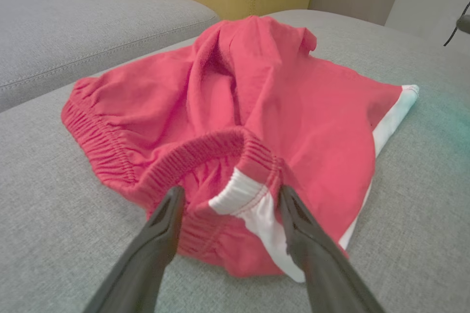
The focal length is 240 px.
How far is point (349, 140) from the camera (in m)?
0.17
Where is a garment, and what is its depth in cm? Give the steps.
Location: (172, 120)
Endpoints: (103, 75), (364, 198)
Size in pixels = sqrt((364 - 103)^2 + (198 - 75)^2) = 289 px
Physical size: about 19.1 cm
Depth = focal length * physical size / size in pixels = 240 * 19.1 / 289 = 15.9 cm
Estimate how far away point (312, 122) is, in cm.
18.4
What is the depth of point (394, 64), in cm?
30.7
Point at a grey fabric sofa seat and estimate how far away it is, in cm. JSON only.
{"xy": [27, 228], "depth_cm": 13.4}
